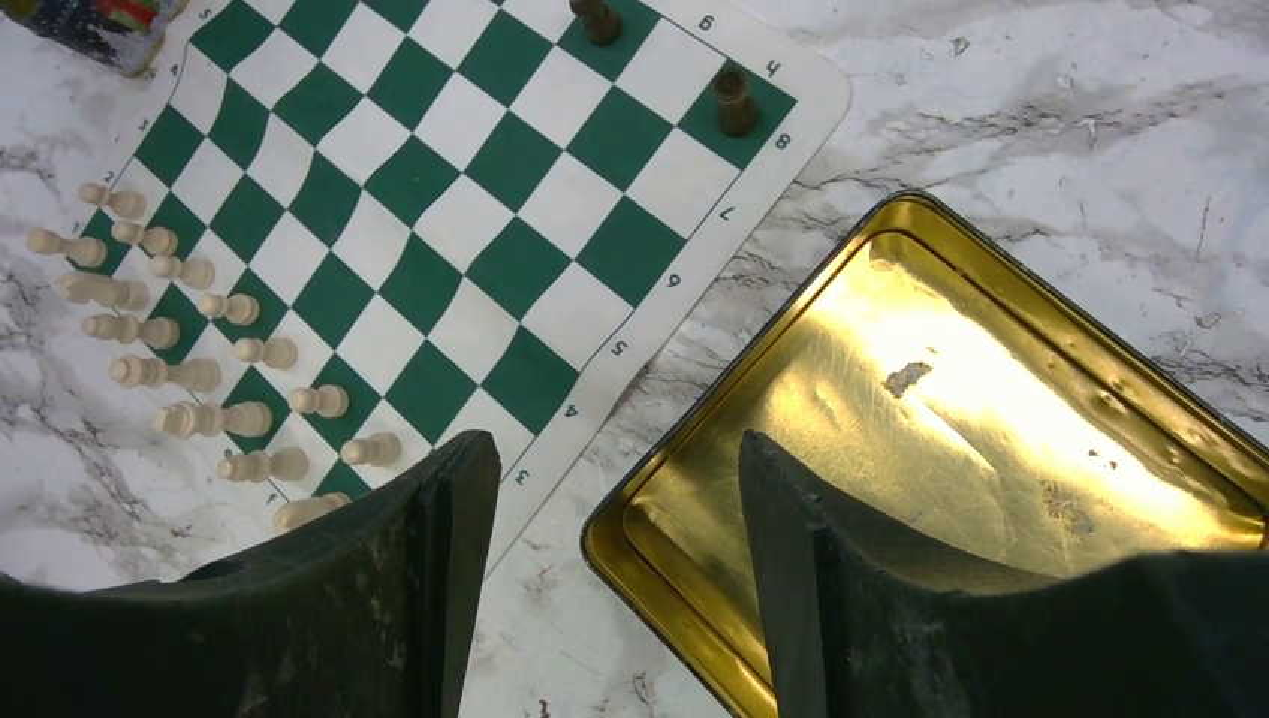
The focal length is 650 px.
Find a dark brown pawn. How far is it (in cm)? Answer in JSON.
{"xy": [738, 111], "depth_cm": 25.7}
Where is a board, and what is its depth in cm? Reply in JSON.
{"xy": [469, 187], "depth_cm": 30.9}
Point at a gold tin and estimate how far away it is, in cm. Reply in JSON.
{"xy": [953, 395], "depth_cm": 24.6}
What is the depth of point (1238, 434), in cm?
17.9
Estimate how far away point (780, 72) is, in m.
0.274
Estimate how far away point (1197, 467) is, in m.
0.222
